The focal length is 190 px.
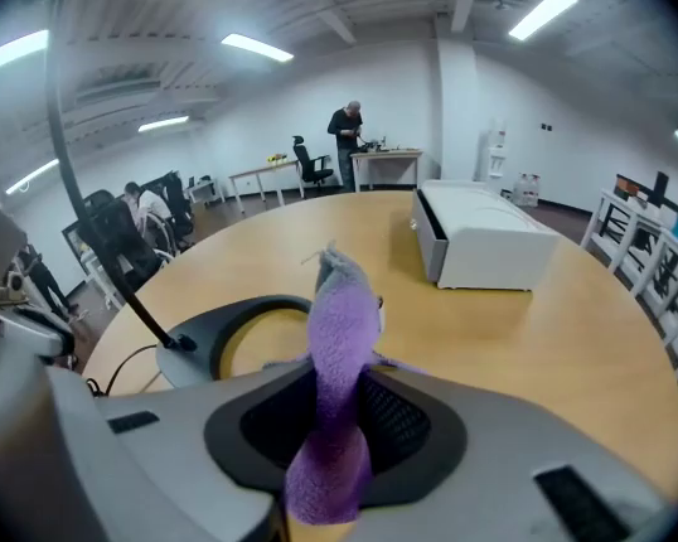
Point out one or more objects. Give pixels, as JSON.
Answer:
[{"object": "cloth", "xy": [343, 329]}]

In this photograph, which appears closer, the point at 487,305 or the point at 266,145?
the point at 487,305

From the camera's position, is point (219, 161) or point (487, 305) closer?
point (487, 305)

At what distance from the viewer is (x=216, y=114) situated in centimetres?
316.6

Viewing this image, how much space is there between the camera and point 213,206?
4.36m

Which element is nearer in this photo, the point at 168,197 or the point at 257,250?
the point at 257,250

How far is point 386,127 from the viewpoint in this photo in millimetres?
2528

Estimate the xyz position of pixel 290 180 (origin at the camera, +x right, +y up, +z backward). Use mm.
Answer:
(-1034, 1918, -3724)

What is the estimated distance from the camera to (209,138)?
3.61 meters

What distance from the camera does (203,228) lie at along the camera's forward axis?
9.843 feet

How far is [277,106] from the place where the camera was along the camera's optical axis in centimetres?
280.7

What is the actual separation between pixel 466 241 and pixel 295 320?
18.1 centimetres

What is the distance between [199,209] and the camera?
3.90 metres

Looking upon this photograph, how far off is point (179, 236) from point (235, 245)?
232.9 cm

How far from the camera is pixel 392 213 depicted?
37.5cm

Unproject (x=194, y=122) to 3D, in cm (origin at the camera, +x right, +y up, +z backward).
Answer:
(-358.0, 364.9, -323.5)

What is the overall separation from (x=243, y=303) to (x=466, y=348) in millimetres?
218

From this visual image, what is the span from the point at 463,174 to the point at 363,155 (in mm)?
1591
